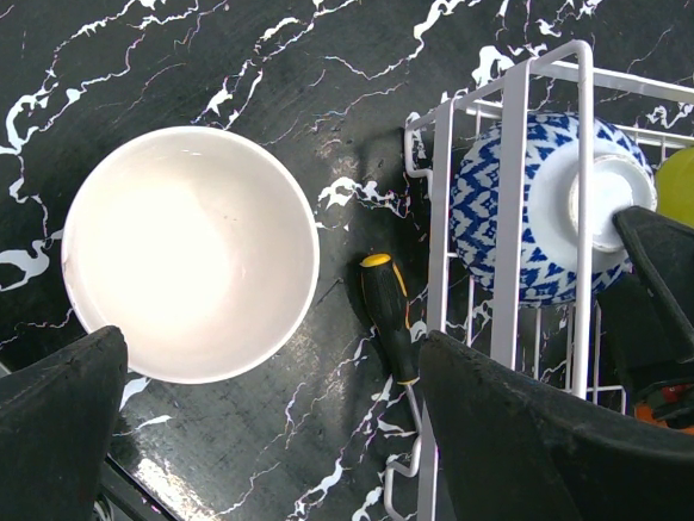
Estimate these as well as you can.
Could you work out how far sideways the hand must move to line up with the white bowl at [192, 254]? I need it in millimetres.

left: 46

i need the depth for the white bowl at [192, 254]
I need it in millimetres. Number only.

285

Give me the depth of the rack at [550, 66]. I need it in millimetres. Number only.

234

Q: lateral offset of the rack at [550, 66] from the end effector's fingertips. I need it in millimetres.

right: 126

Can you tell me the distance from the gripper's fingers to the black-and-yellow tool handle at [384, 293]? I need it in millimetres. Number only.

174

